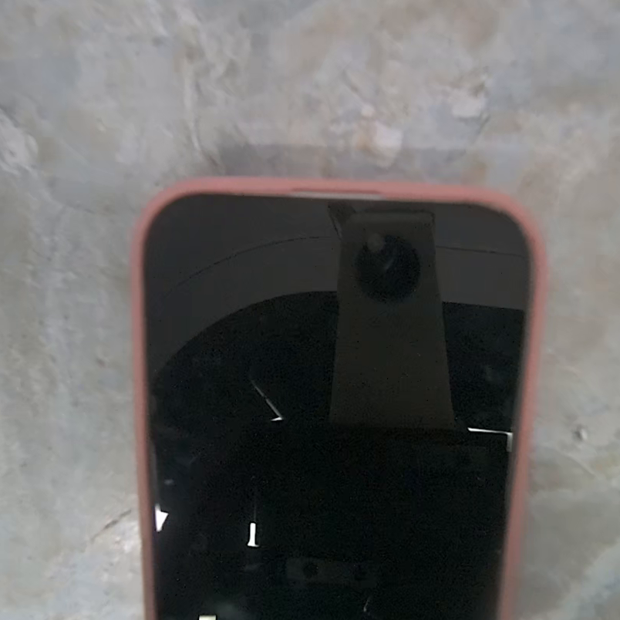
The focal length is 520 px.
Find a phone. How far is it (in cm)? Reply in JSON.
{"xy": [337, 308], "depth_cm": 10.0}
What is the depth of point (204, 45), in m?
0.10
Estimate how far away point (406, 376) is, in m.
0.10
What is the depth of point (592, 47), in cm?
9.2
